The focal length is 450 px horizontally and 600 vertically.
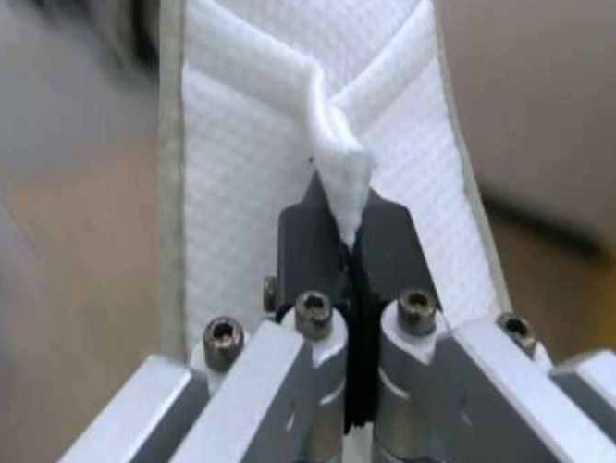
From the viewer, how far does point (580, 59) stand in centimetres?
113.1

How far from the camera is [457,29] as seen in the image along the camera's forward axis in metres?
1.272

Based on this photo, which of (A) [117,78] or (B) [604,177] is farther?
(A) [117,78]

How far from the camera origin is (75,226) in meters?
0.981

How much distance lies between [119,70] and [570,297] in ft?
5.672

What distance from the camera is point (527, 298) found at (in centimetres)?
101.2

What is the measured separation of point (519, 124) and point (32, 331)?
47.94 inches

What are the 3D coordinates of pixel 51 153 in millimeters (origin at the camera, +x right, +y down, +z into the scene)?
(-729, -167, 1229)

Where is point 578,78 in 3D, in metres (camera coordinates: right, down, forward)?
(0.698, -0.298, 1.142)

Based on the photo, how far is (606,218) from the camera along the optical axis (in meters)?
1.173

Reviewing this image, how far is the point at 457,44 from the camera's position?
1281 mm

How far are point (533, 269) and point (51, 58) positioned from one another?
6.446ft

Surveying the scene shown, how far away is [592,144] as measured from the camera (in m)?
1.156

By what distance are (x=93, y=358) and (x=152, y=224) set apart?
357mm

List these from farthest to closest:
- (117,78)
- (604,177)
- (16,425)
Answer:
(117,78) > (604,177) > (16,425)

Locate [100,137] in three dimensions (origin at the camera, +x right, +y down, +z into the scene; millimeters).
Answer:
(-647, -220, 1352)

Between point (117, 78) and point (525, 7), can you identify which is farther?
point (117, 78)

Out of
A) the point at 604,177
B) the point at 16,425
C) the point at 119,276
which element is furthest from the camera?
the point at 604,177

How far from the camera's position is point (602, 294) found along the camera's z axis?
1019 mm

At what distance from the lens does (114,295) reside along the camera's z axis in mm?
836

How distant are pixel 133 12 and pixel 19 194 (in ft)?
3.016

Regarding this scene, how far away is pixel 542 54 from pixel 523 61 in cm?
4.8

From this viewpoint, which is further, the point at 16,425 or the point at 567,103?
the point at 567,103
